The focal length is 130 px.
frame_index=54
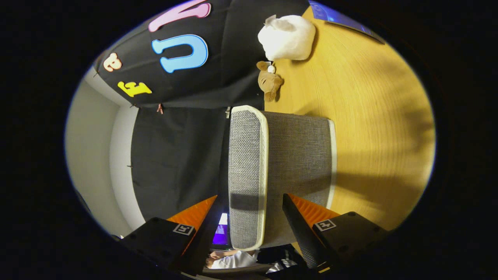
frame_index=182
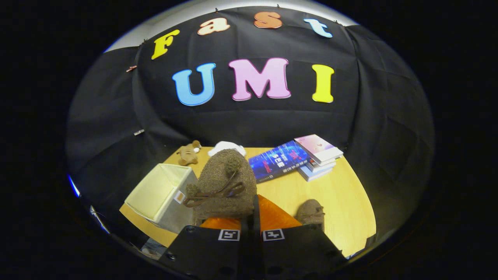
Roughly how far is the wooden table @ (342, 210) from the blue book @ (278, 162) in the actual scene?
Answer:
About 38.2 centimeters
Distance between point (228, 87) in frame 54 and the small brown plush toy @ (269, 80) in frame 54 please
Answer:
About 57.0 centimeters
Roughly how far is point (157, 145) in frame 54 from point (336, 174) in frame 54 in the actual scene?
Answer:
About 137.9 centimeters
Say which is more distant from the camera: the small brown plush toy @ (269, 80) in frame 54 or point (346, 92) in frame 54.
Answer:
The small brown plush toy @ (269, 80) in frame 54
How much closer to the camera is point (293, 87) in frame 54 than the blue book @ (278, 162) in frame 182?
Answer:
22.0 centimeters
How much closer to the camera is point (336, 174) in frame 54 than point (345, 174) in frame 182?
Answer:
31.8 centimeters
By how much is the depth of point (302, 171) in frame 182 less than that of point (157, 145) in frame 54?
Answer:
47.7 centimeters
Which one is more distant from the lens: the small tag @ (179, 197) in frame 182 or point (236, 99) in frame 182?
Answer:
Point (236, 99) in frame 182
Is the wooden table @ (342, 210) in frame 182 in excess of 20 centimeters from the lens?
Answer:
Yes
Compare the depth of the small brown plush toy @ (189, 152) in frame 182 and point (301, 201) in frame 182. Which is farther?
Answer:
The small brown plush toy @ (189, 152) in frame 182
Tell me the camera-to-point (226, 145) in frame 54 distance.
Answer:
About 104.4 centimeters
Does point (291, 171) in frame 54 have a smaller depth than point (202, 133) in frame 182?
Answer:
Yes
